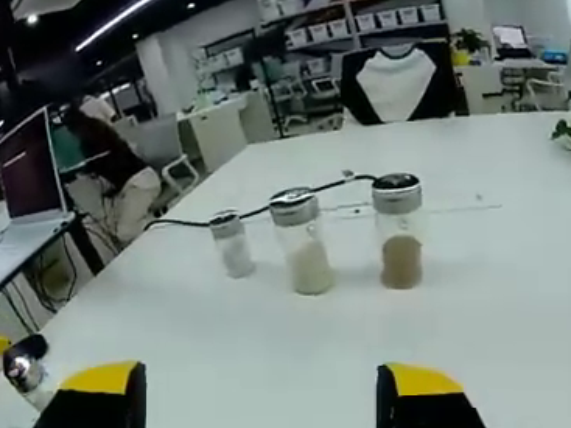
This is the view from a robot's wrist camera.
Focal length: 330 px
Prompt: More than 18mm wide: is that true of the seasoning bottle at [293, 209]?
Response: yes

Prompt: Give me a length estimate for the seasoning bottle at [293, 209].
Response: about 132mm

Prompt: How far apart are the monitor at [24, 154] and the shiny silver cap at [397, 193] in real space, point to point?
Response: about 793mm

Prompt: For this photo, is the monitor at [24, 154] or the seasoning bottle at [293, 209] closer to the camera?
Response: the seasoning bottle

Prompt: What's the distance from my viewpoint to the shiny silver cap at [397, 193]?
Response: about 312mm

